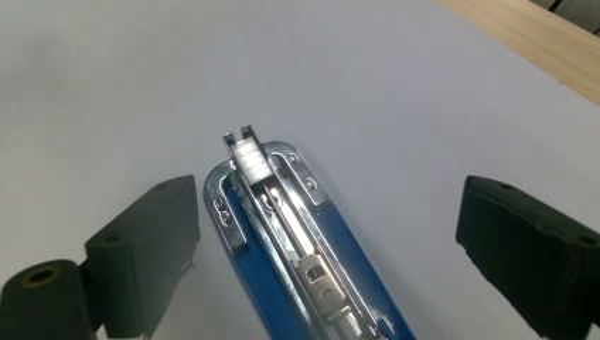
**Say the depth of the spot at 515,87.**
8.0 inches

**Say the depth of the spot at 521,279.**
2.9 inches

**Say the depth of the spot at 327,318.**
4.3 inches

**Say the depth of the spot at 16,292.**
2.0 inches

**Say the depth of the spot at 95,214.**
6.6 inches

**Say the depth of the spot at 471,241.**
3.6 inches

